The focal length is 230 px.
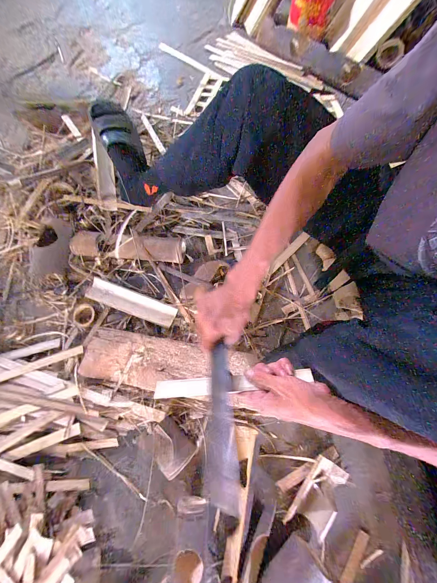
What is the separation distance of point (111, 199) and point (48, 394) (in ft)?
1.728

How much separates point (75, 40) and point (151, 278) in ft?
3.513

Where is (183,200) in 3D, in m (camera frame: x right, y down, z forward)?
(-0.106, -0.277, 0.691)

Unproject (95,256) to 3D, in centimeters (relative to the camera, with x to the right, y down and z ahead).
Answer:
(-34.3, -9.7, 63.1)

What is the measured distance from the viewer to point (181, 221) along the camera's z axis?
679mm

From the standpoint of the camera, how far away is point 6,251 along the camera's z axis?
2.110ft

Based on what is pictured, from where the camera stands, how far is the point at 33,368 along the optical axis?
553 mm

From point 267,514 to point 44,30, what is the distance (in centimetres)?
174.1

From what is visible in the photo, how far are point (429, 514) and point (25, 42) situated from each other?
2.039 meters

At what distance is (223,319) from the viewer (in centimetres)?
34.4

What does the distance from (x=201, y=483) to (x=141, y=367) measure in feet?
0.950

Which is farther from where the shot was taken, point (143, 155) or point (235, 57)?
point (235, 57)

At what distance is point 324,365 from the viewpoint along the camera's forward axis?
1.437 feet

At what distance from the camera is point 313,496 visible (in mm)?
485

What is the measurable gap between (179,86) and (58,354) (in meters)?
1.003

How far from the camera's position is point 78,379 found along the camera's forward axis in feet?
1.733

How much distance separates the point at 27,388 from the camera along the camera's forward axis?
53.1 cm

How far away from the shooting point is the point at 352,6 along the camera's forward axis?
0.786 metres

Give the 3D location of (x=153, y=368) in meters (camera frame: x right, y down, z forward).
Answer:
(-0.154, 0.181, 0.533)

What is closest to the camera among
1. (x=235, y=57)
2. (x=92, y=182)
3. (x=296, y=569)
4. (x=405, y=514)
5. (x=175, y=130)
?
(x=296, y=569)

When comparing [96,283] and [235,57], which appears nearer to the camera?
[96,283]

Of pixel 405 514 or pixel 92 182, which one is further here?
pixel 92 182

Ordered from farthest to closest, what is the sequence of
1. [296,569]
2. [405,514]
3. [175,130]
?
1. [175,130]
2. [405,514]
3. [296,569]
